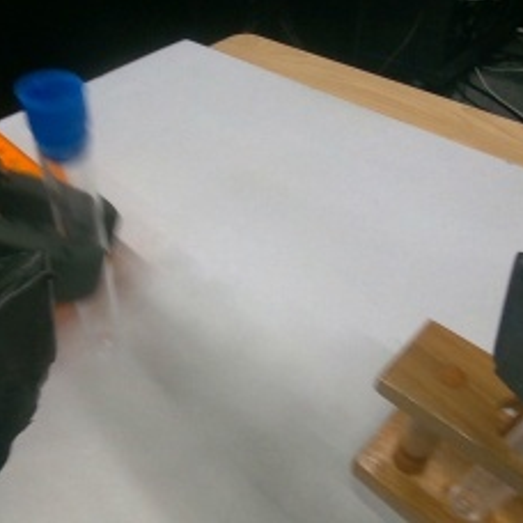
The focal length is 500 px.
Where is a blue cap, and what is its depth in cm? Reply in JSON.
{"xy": [51, 95], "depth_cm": 12.2}
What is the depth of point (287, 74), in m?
0.565
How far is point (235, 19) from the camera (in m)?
1.561
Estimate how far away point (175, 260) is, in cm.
34.2
